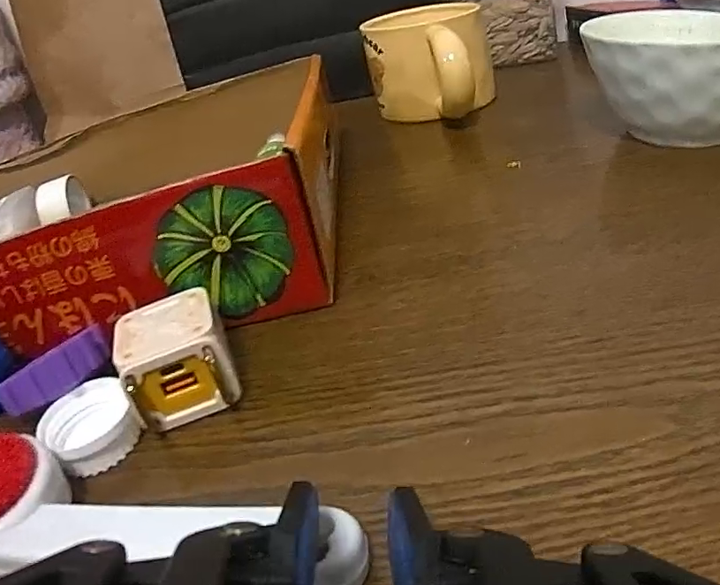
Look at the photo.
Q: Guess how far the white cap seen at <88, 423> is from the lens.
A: 21.9 centimetres
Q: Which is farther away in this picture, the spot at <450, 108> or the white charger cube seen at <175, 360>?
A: the spot at <450, 108>
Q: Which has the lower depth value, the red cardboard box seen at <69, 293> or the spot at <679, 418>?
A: the spot at <679, 418>
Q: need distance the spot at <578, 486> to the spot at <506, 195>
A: 20.0 centimetres
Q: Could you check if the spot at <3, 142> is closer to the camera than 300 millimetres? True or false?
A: false
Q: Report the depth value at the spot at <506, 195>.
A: 33.9 centimetres
